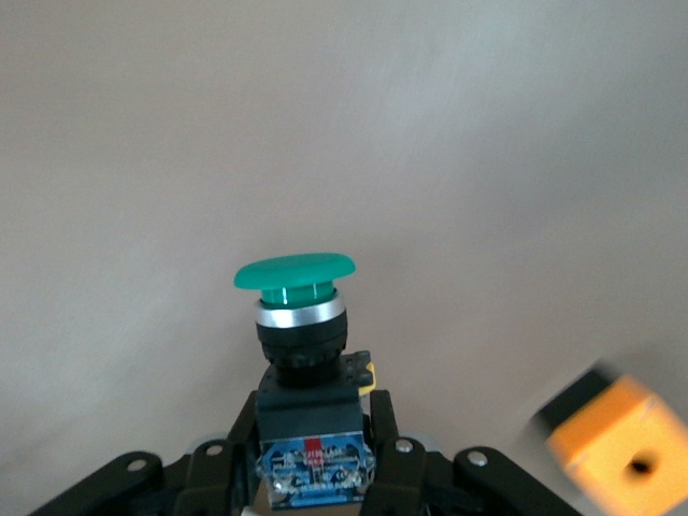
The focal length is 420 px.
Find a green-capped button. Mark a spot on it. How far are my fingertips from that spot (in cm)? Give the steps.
Where the fingertips would meet: pixel (319, 411), depth ~ 16.4 cm
Green-capped button: pixel (295, 280), depth ~ 14.1 cm
Ahead = object depth - fingertip depth = 14.1 - 16.4 = -2.3 cm
Right of the fingertips ~ -0.7 cm
Down from the fingertips ~ -5.3 cm
Total distance = sqrt(ahead**2 + right**2 + down**2) = sqrt((-2.3)**2 + (-0.7)**2 + (-5.3)**2) = 5.8 cm
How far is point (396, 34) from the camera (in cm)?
31.0
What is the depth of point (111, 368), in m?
0.368
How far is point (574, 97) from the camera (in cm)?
31.3
